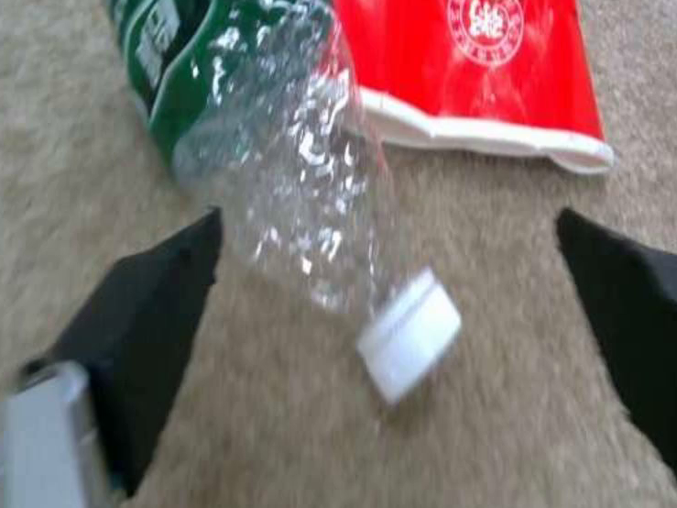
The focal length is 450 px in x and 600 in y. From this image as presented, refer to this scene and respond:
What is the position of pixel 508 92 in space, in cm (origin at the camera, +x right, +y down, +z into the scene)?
(7.9, -5.6, 19.9)

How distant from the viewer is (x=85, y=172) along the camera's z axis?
15.9cm

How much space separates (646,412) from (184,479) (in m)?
0.115

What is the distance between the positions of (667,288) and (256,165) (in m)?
0.116

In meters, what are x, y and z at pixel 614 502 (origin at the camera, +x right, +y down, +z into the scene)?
(0.095, 0.064, 0.149)

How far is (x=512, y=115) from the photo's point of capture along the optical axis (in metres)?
0.197

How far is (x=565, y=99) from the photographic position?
0.204 metres

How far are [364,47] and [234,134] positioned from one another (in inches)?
2.78

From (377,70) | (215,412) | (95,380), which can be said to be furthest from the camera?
(377,70)

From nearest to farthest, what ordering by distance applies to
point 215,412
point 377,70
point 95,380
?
point 95,380
point 215,412
point 377,70

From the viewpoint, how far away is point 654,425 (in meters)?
0.089

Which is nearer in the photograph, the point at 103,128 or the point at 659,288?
the point at 659,288

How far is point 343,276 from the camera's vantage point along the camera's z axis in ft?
0.489

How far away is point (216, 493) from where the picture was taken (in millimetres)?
125

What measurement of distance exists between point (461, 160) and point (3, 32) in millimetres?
192

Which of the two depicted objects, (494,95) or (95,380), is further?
(494,95)

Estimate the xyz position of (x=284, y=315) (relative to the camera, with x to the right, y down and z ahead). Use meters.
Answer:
(-0.018, 0.016, 0.151)

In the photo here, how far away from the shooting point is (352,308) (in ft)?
0.488

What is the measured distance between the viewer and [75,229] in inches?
5.90

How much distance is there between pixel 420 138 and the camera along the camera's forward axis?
0.190 metres

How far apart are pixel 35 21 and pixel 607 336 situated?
0.723ft

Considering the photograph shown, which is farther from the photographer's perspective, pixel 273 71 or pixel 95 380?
pixel 273 71

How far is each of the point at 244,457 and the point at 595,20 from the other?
0.271 meters
